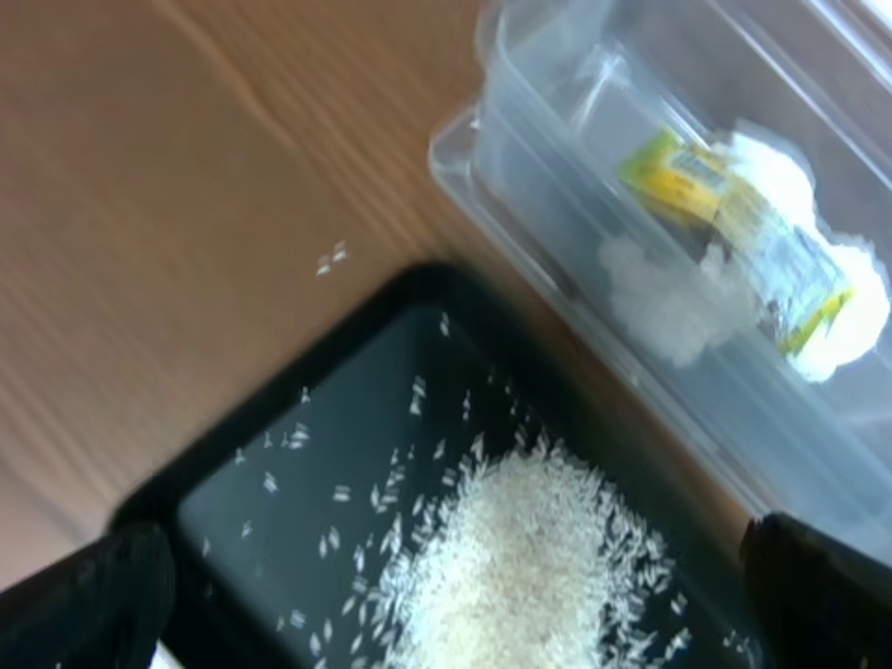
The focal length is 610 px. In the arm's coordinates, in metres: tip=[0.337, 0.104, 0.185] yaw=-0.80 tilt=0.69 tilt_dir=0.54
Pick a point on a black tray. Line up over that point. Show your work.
Black tray: pixel (435, 331)
Going straight down, the gripper lands at: (371, 495)
Offset right in the image ≈ 0.029 m
Offset up in the image ≈ 0.080 m
Image right, in the arm's axes = (cos(yaw), sin(yaw)) = (cos(-0.80), sin(-0.80)) = (0.697, -0.717)
Image up, in the arm's axes = (-sin(yaw), cos(yaw)) = (0.717, 0.697)
Move = offset right × image right + offset up × image up = 0.029 × (0.697, -0.717) + 0.080 × (0.717, 0.697) = (0.078, 0.035) m
Target = tip + move = (0.337, 0.104) + (0.078, 0.035) = (0.415, 0.139) m
Length of the move = √(0.078² + 0.035²) = 0.085 m
Lined up already (within 0.02 m)? 0.085 ≥ 0.02, so no
